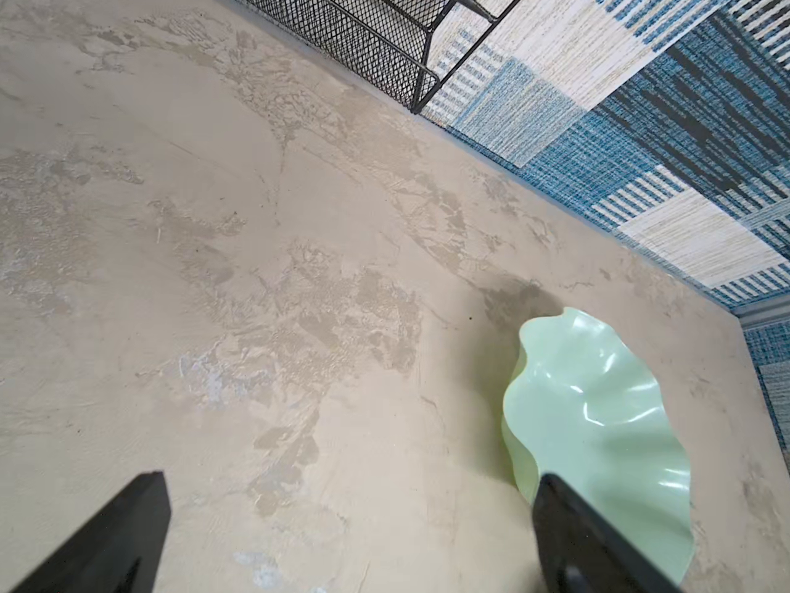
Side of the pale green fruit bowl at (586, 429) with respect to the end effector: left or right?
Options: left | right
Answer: right
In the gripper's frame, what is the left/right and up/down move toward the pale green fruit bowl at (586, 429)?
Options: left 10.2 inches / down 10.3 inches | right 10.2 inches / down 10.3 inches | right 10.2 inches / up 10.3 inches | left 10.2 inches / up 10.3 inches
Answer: right 10.2 inches / down 10.3 inches
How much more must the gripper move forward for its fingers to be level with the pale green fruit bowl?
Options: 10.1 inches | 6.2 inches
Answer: 10.1 inches
